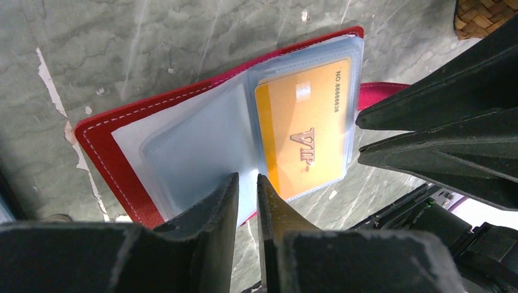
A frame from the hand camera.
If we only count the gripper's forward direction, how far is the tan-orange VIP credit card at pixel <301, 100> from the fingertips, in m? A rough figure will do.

0.03 m.

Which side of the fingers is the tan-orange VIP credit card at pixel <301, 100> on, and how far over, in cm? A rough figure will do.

Right: 3 cm.

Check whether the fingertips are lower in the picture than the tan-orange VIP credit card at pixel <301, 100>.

Yes.

